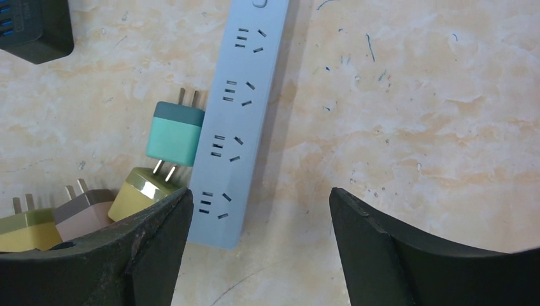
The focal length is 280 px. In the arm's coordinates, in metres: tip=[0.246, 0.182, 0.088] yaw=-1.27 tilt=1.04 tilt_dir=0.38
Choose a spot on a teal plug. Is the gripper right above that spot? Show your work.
Teal plug: pixel (177, 121)
Where the gripper would land: (277, 195)
Gap right in the image ≈ -0.075 m
Gap up in the image ≈ 0.056 m
Image right, in the arm's axes = (cos(yaw), sin(yaw)) = (cos(-1.27), sin(-1.27)) = (0.296, -0.955)
Image up, in the arm's axes = (-sin(yaw), cos(yaw)) = (0.955, 0.296)
Move = gap right × image right + gap up × image up = -0.075 × (0.296, -0.955) + 0.056 × (0.955, 0.296) = (0.031, 0.088) m
Target = tip + move = (0.246, 0.182) + (0.031, 0.088) = (0.277, 0.270) m
Distance to move = √(0.031² + 0.088²) = 0.093 m
Lined up (within 0.02 m)? 0.093 ≥ 0.02, so no
